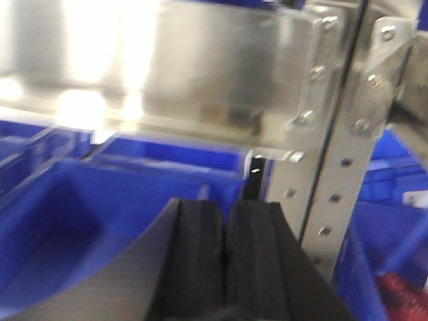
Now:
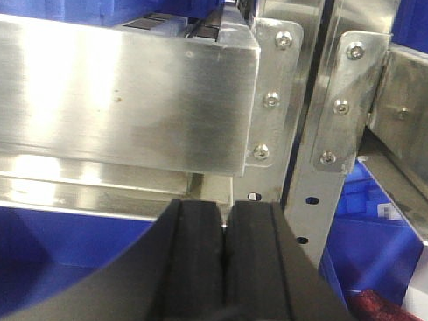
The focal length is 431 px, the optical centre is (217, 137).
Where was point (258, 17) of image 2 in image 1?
[307, 5]
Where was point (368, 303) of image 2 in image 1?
[392, 283]
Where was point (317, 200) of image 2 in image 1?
[349, 163]
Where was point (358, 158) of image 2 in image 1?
[386, 126]
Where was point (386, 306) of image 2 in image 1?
[408, 287]
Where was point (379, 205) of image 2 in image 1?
[405, 194]
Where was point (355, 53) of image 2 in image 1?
[387, 36]
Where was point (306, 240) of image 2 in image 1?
[337, 199]
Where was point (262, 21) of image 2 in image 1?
[311, 7]
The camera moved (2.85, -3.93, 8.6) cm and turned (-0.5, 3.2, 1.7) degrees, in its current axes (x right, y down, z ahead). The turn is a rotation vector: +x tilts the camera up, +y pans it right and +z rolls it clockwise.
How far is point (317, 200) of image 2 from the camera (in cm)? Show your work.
In image 1: (349, 163)
Lens distortion: small
Without the rotation = (349, 163) rotated by (0.5, -3.2, -1.7) degrees = (324, 155)
Parallax in y = 155 − 200 = -45 px
Pixels from centre = 155 − 137 = 18 px
Depth = (focal length × move down − pixels from centre × move ahead) / parallax = (431 × (-3.93) − 18 × 8.6) / (-45) = (-1693.83 − 154.8) / (-45) = -1848.63 / (-45) = 41.1 cm
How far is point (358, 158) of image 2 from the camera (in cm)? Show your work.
In image 1: (386, 126)
Lens distortion: small
Without the rotation = (386, 126) rotated by (0.5, -3.2, -1.7) degrees = (358, 118)
Parallax in y = 118 − 158 = -40 px
Pixels from centre = 118 − 137 = -19 px
Depth = (focal length × move down − pixels from centre × move ahead) / parallax = (431 × (-3.93) − (-19) × 8.6) / (-40) = (-1693.83 − (-163.4)) / (-40) = -1530.43 / (-40) = 38.3 cm
